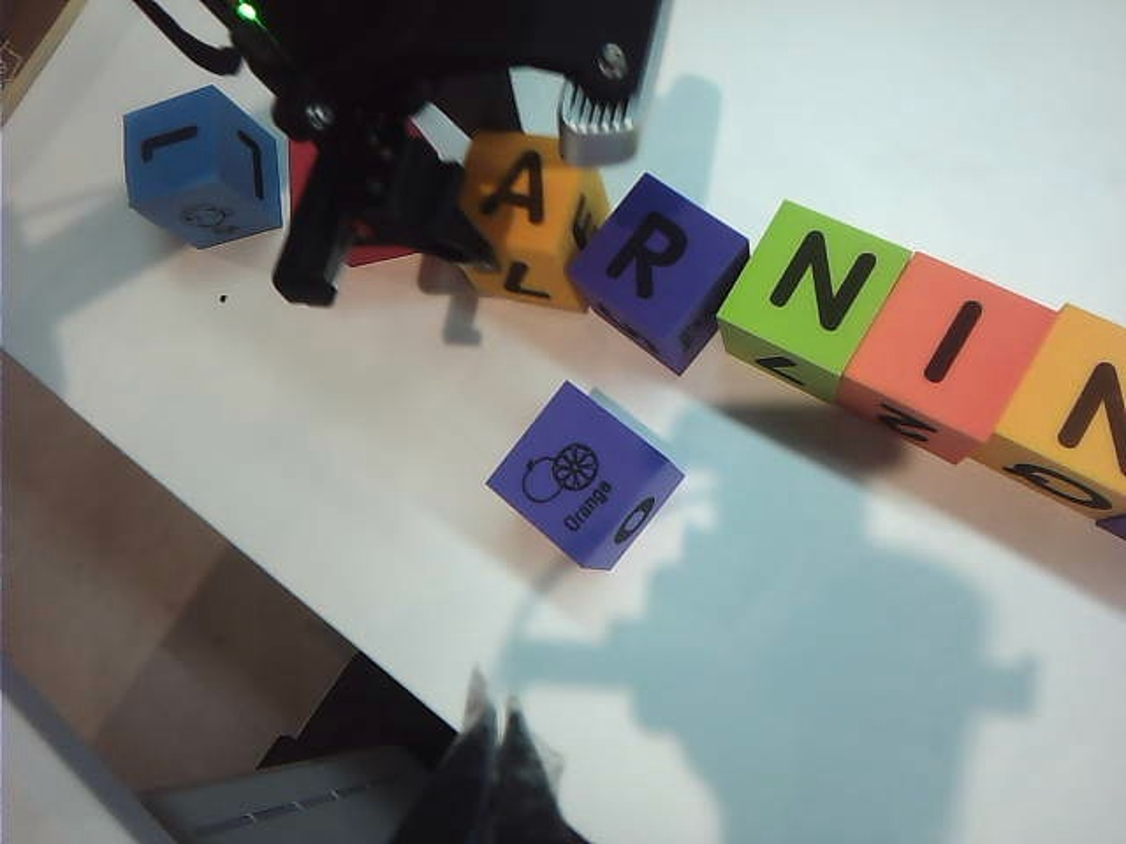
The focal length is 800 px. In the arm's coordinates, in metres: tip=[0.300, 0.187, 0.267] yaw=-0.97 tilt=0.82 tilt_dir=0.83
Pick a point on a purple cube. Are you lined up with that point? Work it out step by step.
Purple cube: pixel (662, 262)
Where the gripper would land if lowered vertically: (702, 654)
Error right in the image ≈ -0.007 m
Error up in the image ≈ 0.149 m
Image right, in the arm's axes = (cos(yaw), sin(yaw)) = (cos(-0.97), sin(-0.97)) = (0.565, -0.825)
Image up, in the arm's axes = (-sin(yaw), cos(yaw)) = (0.825, 0.565)
Move = error right × image right + error up × image up = -0.007 × (0.565, -0.825) + 0.149 × (0.825, 0.565) = (0.119, 0.090) m
Goal = tip + move = (0.300, 0.187) + (0.119, 0.090) = (0.419, 0.277) m
Length of the move = √(0.119² + 0.090²) = 0.149 m
Lined up (within 0.02 m)? 0.149 ≥ 0.02, so no
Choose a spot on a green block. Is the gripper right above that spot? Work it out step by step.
Green block: pixel (799, 312)
Where the gripper would land if lowered vertically: (702, 654)
Error right in the image ≈ 0.044 m
Error up in the image ≈ 0.125 m
Image right, in the arm's axes = (cos(yaw), sin(yaw)) = (cos(-0.97), sin(-0.97)) = (0.565, -0.825)
Image up, in the arm's axes = (-sin(yaw), cos(yaw)) = (0.825, 0.565)
Move = error right × image right + error up × image up = 0.044 × (0.565, -0.825) + 0.125 × (0.825, 0.565) = (0.128, 0.034) m
Goal = tip + move = (0.300, 0.187) + (0.128, 0.034) = (0.428, 0.221) m
Length of the move = √(0.128² + 0.034²) = 0.132 m
Lined up (within 0.02 m)? 0.132 ≥ 0.02, so no
